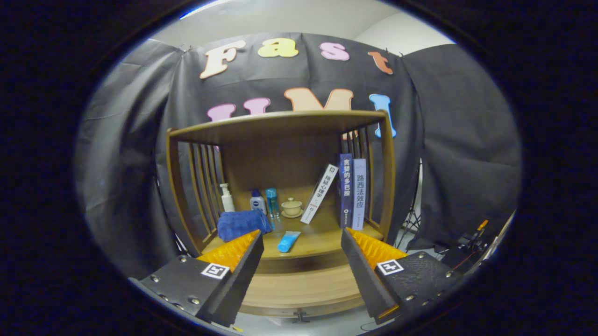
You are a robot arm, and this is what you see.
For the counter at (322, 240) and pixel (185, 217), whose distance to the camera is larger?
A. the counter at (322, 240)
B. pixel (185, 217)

A

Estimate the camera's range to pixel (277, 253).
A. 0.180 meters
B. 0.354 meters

B

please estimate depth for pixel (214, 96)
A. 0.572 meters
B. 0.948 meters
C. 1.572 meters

A

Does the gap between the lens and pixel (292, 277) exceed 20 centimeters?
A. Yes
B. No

A

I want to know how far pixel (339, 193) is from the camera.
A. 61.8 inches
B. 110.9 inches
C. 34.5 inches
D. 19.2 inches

D

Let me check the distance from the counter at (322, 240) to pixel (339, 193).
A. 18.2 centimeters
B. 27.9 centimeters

A

